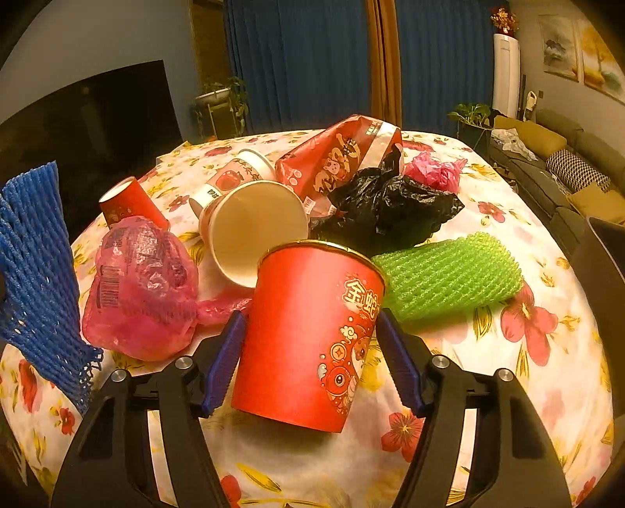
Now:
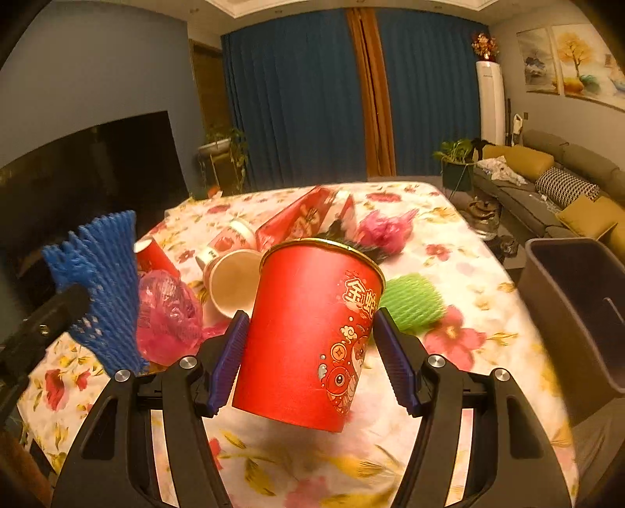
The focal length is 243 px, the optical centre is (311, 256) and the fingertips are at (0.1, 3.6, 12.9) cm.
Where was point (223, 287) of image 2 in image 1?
[227, 239]
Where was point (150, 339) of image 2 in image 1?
[121, 323]
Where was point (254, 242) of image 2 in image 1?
[273, 176]
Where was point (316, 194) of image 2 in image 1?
[356, 123]
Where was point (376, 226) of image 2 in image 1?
[430, 170]
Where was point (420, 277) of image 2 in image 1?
[491, 238]
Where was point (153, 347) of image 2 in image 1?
[127, 335]
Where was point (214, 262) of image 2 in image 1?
[215, 203]
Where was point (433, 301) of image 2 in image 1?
[512, 270]
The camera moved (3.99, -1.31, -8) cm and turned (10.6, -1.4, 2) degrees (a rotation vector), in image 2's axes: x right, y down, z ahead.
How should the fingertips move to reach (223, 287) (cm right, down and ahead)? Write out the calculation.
Same point in image 1: (227, 239)
Lens distortion: too large to triangulate
Depth by eye ≈ 22.4 cm
Right of the camera ≈ -8.5 cm
Down from the camera ≈ 3.1 cm
Offset = (right, down, depth) - fingertips = (-8.5, 3.1, 22.4) - (0.1, 3.6, 12.9) = (-8.6, -0.5, 9.5) cm
If I closed now, would that point be between the fingertips? no
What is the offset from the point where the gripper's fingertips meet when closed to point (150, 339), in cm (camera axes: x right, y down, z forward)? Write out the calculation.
Same point in image 1: (121, 323)
Lens distortion: too large to triangulate
Depth by eye ≈ 18.6 cm
Right of the camera ≈ -15.4 cm
Down from the camera ≈ 8.0 cm
Offset = (right, down, depth) - fingertips = (-15.4, 8.0, 18.6) - (0.1, 3.6, 12.9) = (-15.5, 4.4, 5.7) cm
If I closed now, would that point be between the fingertips? no
